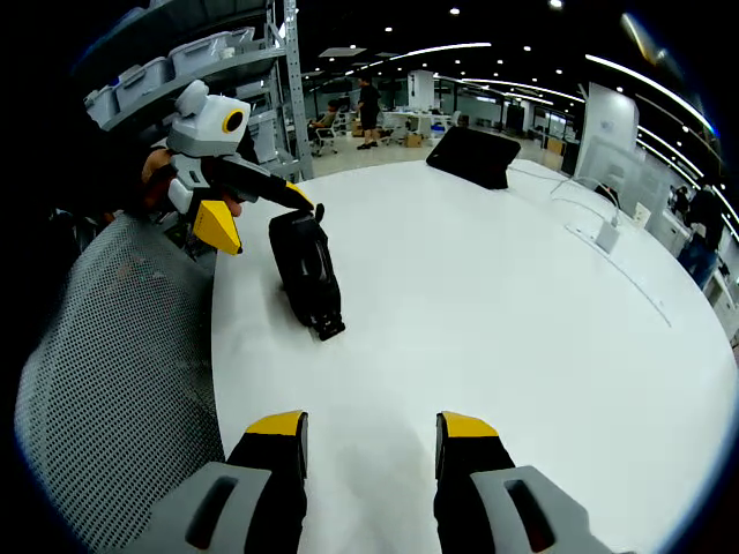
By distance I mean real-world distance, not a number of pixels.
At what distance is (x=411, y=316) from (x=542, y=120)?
6378mm

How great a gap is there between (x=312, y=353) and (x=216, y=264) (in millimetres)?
219

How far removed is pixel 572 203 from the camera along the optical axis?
0.461m

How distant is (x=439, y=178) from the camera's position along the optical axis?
0.498 m

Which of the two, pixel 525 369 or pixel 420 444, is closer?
pixel 420 444

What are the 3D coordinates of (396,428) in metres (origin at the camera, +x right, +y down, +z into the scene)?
(0.017, 0.093, 0.148)

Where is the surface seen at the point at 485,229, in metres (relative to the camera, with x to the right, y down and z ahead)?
(0.171, -0.095, 0.332)

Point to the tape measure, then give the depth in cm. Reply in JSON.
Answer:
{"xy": [301, 267], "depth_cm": 19.4}

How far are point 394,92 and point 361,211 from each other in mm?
5595

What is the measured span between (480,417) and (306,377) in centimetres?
13.5

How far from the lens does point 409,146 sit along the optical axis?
3582mm

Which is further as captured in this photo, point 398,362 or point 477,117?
point 477,117

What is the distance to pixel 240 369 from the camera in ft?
0.599

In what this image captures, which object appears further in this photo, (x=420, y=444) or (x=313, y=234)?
(x=313, y=234)

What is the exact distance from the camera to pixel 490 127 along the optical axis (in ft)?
13.532

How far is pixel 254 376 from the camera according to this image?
17.8 cm

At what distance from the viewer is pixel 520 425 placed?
0.137m

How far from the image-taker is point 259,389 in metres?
0.170
